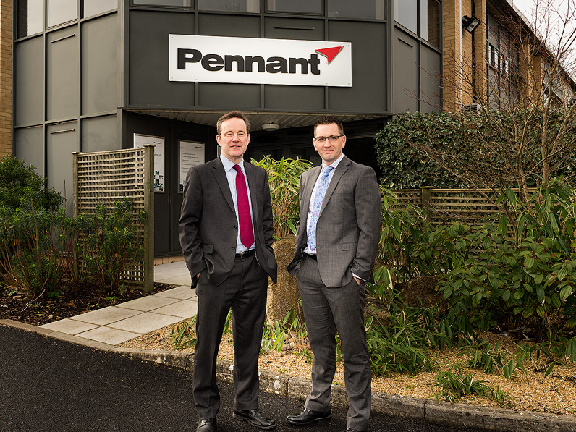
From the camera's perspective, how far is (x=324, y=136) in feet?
10.7

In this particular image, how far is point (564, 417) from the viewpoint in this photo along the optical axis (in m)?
3.27

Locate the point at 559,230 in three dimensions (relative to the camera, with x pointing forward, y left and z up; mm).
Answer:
(4188, -2238, -118)

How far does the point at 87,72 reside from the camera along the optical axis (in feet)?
34.0

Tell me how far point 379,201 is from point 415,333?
1.95 metres

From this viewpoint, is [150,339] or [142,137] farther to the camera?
[142,137]

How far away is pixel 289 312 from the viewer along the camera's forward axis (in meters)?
4.81

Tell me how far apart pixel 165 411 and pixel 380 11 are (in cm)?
942

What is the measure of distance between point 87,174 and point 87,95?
2682 millimetres

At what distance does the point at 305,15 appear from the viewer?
33.2 feet

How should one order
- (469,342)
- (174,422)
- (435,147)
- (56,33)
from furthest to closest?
1. (56,33)
2. (435,147)
3. (469,342)
4. (174,422)

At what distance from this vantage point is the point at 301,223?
3.40 m

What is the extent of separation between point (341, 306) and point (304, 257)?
440 mm

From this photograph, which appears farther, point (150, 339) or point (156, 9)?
point (156, 9)

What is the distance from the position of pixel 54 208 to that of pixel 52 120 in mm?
2310

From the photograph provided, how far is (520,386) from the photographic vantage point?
375 cm

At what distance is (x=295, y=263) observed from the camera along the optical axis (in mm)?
3447

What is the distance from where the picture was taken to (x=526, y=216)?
14.6 ft

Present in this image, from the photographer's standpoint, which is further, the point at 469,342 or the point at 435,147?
the point at 435,147

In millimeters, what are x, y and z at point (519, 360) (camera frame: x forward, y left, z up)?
(4105, -1860, -1159)

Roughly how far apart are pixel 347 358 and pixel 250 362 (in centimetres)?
66

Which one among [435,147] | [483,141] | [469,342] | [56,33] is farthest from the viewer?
[56,33]

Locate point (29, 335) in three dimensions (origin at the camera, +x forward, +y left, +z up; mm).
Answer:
(5619, 2944, -1358)
